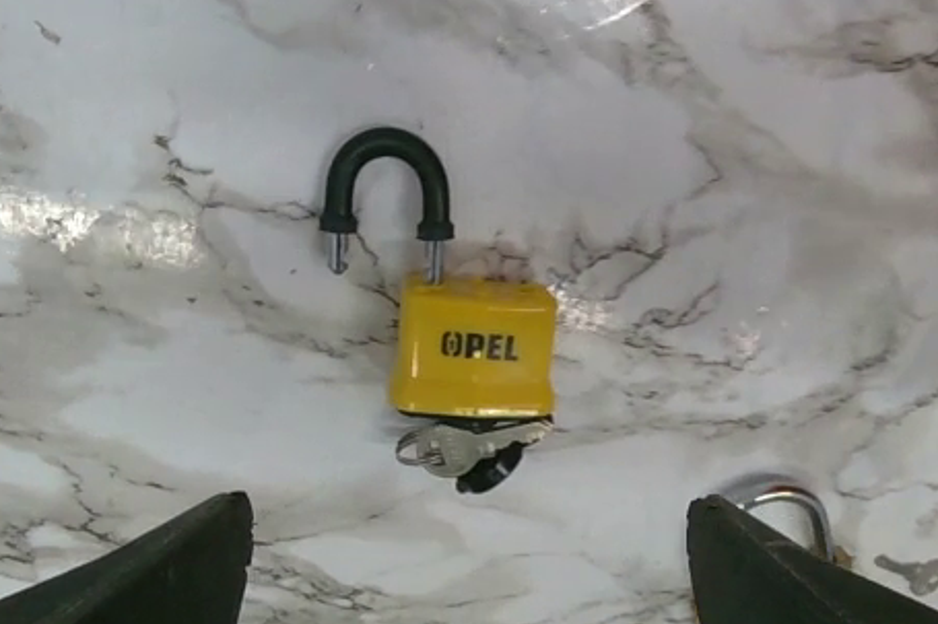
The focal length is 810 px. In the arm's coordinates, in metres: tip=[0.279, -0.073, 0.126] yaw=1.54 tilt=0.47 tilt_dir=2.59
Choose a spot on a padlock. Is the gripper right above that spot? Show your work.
Padlock: pixel (477, 338)
Going straight down, the gripper lands at: (401, 341)
Gap right in the image ≈ 0.020 m
Gap up in the image ≈ 0.001 m
Image right, in the arm's axes = (cos(yaw), sin(yaw)) = (cos(1.54), sin(1.54)) = (0.031, 1.000)
Image up, in the arm's axes = (-sin(yaw), cos(yaw)) = (-1.000, 0.031)
Move = gap right * image right + gap up * image up = 0.020 * (0.031, 1.000) + 0.001 * (-1.000, 0.031) = (0.000, 0.020) m
New position = tip + move = (0.279, -0.073) + (0.000, 0.020) = (0.279, -0.053) m
Length of the move = sqrt(0.000^2 + 0.020^2) = 0.02000 m
Lined up (within 0.02 m)? 0.02000 >= 0.02, so no
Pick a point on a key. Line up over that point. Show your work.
Key: pixel (924, 575)
Going straight down, the gripper lands at: (401, 341)
Gap right in the image ≈ 0.229 m
Gap up in the image ≈ -0.145 m
Image right, in the arm's axes = (cos(yaw), sin(yaw)) = (cos(1.54), sin(1.54)) = (0.031, 1.000)
Image up, in the arm's axes = (-sin(yaw), cos(yaw)) = (-1.000, 0.031)
Move = gap right * image right + gap up * image up = 0.229 * (0.031, 1.000) + (-0.145) * (-1.000, 0.031) = (0.152, 0.225) m
New position = tip + move = (0.279, -0.073) + (0.152, 0.225) = (0.431, 0.152) m
Length of the move = sqrt(0.152^2 + 0.225^2) = 0.272 m
Already lined up (within 0.02 m)? 0.272 >= 0.02, so no
